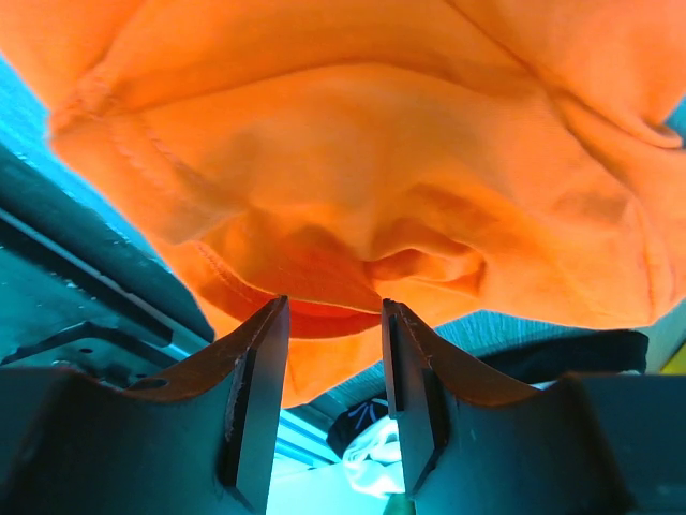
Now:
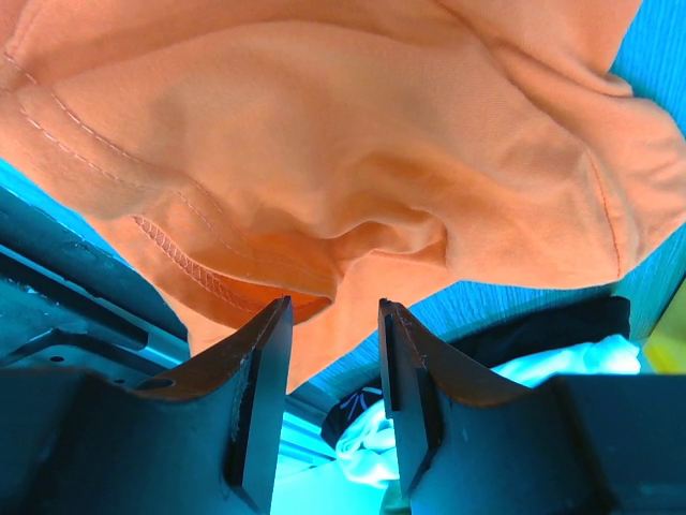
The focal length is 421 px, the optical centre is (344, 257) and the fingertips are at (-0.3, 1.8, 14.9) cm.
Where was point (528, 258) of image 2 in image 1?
[562, 296]
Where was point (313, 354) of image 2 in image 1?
[334, 367]
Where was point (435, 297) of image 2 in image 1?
[457, 320]
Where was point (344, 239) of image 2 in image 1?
[382, 262]
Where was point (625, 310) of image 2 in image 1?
[643, 348]
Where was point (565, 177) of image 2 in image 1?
[609, 224]
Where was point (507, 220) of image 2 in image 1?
[546, 260]
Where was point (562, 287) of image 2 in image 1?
[590, 326]
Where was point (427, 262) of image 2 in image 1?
[459, 290]
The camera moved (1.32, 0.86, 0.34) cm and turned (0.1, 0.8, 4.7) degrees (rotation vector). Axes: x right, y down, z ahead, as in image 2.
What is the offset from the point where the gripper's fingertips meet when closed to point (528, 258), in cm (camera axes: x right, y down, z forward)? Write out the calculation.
Same point in image 1: (562, 296)
Lens distortion: small
Without the rotation = (562, 296) rotated by (-0.1, -0.8, -4.7) degrees = (557, 279)
Disparity in x = 557 - 528 = 29 px
Pixels from centre = 557 - 344 = 213 px
Depth = (focal length * move right - pixels from centre * move ahead) / disparity = (421 * 1.32 - 213 * 0.34) / 29 = (555.72 - 72.42) / 29 = 483.3 / 29 = 16.7 cm
Right of the camera = (x - centre x) * depth / focal length = (528 - 344) * 16.7 / 421 = 7.3 cm
Down from the camera = (y - centre y) * depth / focal length = (258 - 257) * 16.7 / 421 = 0.0 cm
From the fingertips = (right, down, depth) - fingertips = (7.3, 0.0, 16.7) - (-0.3, 1.8, 14.9) = (7.6, -1.8, 1.8) cm
Is that point where the fingertips would close? no
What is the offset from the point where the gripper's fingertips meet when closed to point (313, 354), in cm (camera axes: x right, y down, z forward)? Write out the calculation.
Same point in image 1: (334, 367)
Lens distortion: small
Without the rotation = (334, 367) rotated by (-0.1, -0.8, -4.7) degrees = (337, 369)
Disparity in x = 337 - 313 = 24 px
Pixels from centre = 337 - 344 = -7 px
Depth = (focal length * move right - pixels from centre * move ahead) / disparity = (421 * 1.32 - (-7) * 0.34) / 24 = (555.72 - (-2.38)) / 24 = 558.1 / 24 = 23.3 cm
Right of the camera = (x - centre x) * depth / focal length = (313 - 344) * 23.3 / 421 = -1.7 cm
Down from the camera = (y - centre y) * depth / focal length = (354 - 257) * 23.3 / 421 = 5.4 cm
From the fingertips = (right, down, depth) - fingertips = (-1.7, 5.4, 23.3) - (-0.3, 1.8, 14.9) = (-1.4, 3.6, 8.4) cm
Is that point where the fingertips would close? no
